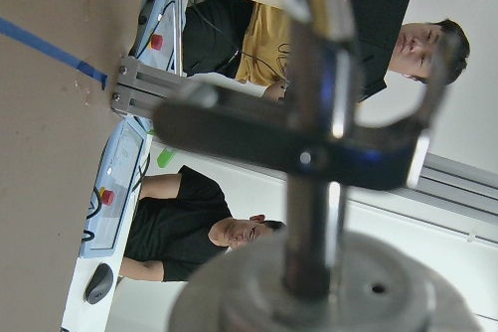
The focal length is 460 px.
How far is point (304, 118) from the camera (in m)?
0.108
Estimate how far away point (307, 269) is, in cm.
11.9
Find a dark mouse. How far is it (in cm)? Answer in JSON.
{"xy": [99, 284], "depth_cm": 108.6}
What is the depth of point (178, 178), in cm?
184.8
